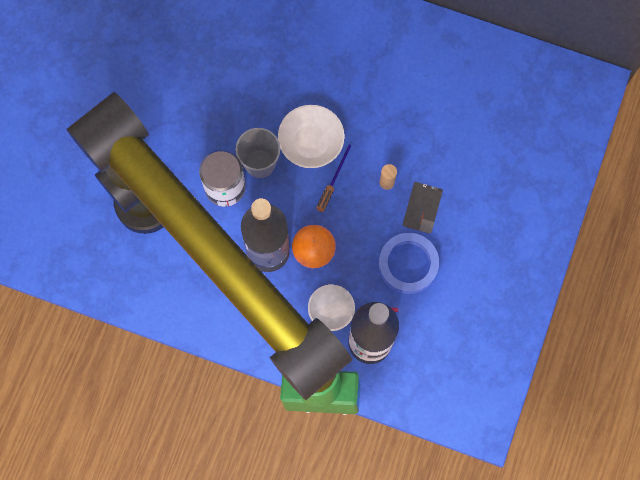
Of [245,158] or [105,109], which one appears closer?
[105,109]

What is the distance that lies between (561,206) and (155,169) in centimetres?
80.2

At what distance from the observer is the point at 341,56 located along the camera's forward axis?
2.244 metres

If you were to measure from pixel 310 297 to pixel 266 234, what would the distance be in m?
0.218

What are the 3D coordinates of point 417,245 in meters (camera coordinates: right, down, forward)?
(0.173, 0.010, 2.158)

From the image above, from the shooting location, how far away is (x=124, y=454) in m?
2.677

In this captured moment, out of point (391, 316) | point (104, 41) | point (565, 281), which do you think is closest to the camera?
point (391, 316)

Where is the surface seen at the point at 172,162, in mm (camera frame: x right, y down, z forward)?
(-266, -140, 2196)

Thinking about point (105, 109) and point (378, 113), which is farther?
point (378, 113)

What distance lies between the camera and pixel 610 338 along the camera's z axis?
2.742 metres

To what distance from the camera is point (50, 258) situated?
215.4 cm

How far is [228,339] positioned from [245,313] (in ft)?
1.318

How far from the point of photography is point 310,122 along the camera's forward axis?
220.7 cm

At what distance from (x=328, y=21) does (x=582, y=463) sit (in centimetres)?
113.9

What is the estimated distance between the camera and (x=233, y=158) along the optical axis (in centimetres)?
208.3

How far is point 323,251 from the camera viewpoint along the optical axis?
82.41 inches

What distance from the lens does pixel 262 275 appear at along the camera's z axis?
1.740 m
